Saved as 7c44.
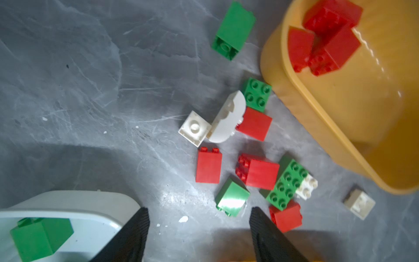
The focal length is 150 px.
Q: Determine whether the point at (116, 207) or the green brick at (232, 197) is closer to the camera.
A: the point at (116, 207)
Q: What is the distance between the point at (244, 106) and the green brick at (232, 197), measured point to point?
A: around 11 cm
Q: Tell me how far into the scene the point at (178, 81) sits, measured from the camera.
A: around 19 cm
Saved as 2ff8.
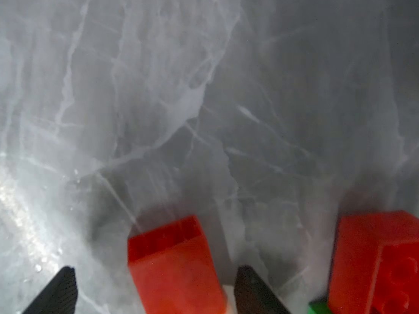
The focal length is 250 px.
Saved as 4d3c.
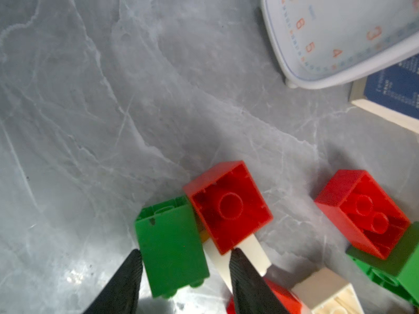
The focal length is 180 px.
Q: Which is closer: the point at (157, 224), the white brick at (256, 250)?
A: the point at (157, 224)
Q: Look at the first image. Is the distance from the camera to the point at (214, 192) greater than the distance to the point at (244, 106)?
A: yes
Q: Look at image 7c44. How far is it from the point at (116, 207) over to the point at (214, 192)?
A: around 12 cm
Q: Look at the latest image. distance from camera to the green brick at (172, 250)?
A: around 9 cm
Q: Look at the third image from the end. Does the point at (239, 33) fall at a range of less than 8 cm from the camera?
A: no
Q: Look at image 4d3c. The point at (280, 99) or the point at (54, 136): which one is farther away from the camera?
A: the point at (280, 99)
